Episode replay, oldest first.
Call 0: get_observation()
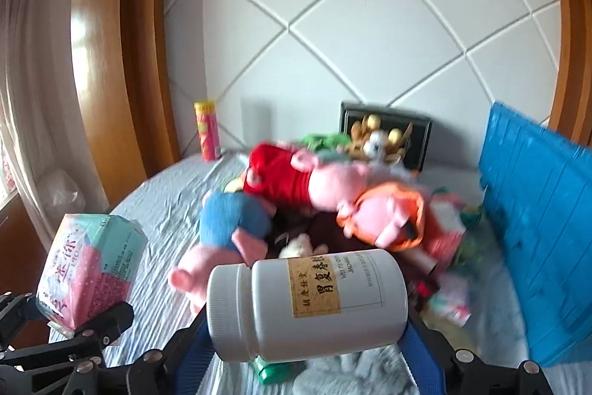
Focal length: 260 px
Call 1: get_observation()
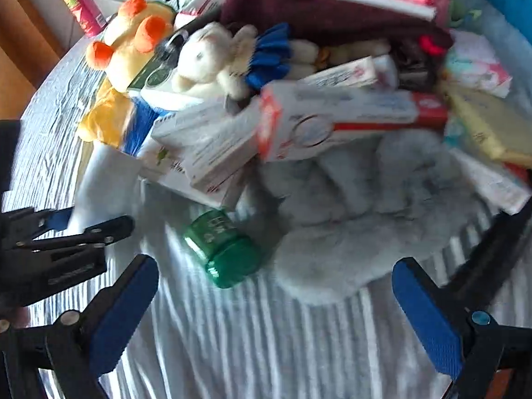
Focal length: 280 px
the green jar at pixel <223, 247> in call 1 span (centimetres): 5
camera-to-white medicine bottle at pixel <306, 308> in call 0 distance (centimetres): 8
